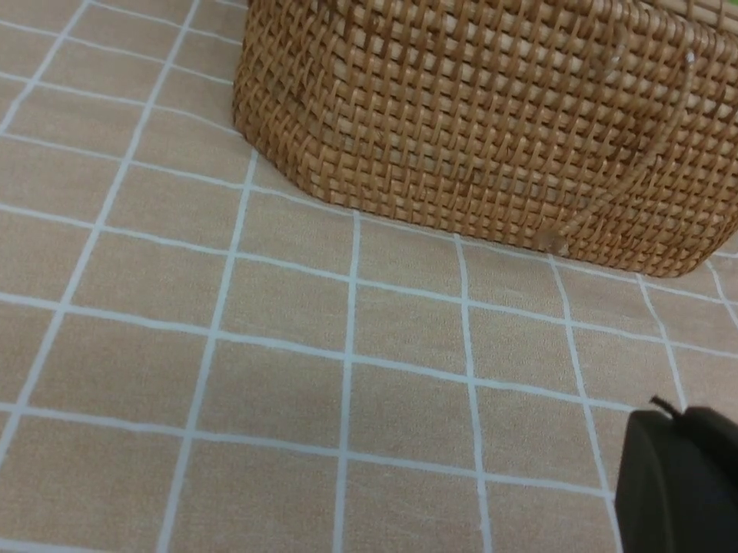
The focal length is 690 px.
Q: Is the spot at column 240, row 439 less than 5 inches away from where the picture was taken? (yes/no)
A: no
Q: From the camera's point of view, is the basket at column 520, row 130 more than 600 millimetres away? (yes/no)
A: no
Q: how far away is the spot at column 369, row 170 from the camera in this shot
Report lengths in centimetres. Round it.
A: Depth: 28 centimetres.
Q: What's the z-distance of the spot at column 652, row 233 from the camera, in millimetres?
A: Maybe 307 millimetres.
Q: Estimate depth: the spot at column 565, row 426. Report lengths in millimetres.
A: It's roughly 255 millimetres from the lens.
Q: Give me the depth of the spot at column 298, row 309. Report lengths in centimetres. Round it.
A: Estimated at 26 centimetres.
